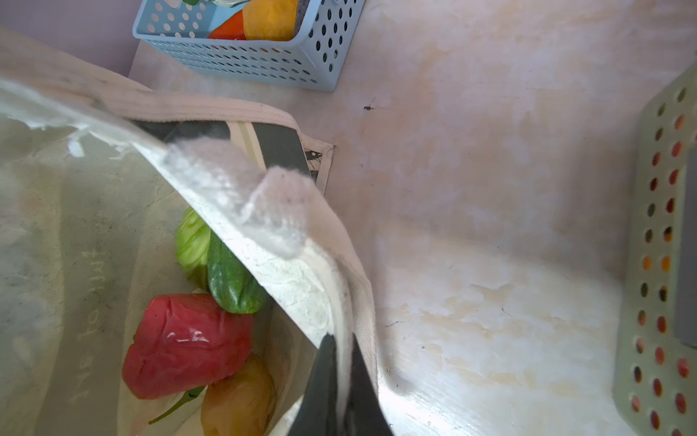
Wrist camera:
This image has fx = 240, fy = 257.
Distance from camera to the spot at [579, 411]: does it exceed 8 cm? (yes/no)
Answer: Yes.
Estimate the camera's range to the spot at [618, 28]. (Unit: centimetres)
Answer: Close to 18.2 cm.
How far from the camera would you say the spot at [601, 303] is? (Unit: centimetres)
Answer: About 16.4 cm.
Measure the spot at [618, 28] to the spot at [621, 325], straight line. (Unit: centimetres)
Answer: Roughly 19.9 cm.
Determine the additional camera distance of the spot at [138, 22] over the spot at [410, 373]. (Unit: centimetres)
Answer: I'd say 12.2 cm.
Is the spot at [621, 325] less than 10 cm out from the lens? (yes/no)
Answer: No.
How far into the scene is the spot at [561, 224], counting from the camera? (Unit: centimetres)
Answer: 17.8 cm from the camera.
